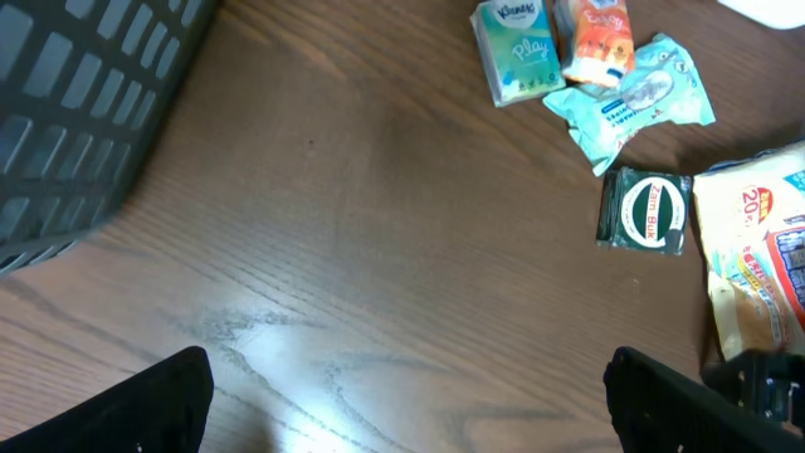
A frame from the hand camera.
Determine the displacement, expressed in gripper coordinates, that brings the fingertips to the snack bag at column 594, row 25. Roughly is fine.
Right by 13 cm; up by 7 cm; forward by 25 cm
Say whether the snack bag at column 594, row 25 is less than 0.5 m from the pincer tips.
Yes
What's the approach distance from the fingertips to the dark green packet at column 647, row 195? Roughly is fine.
23 cm
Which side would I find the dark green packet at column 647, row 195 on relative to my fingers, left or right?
Right
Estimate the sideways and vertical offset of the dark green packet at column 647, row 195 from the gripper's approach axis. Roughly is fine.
Right by 19 cm; down by 5 cm
